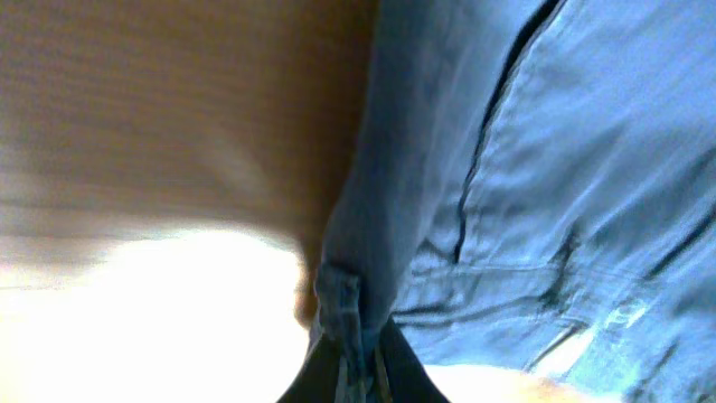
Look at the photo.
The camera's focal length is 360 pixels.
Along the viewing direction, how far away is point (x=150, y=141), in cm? It's roughly 7.5 cm from the lens.
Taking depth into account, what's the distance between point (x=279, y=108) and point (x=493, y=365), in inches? Estimated: 6.8 in.
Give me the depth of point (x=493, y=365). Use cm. Somewhere near 18.7 cm.
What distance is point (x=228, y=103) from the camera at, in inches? I'd say 3.1 in.
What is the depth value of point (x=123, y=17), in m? Estimated at 0.065 m.
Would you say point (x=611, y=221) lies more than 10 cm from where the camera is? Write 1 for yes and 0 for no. 1
